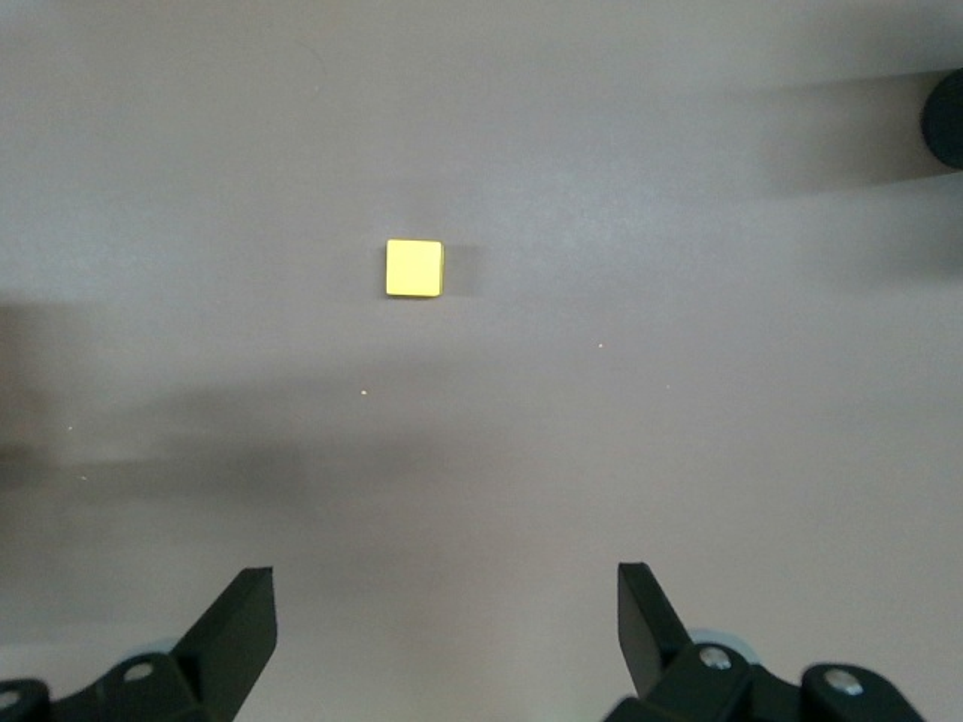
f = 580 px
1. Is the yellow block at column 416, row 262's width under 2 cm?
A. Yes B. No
B. No
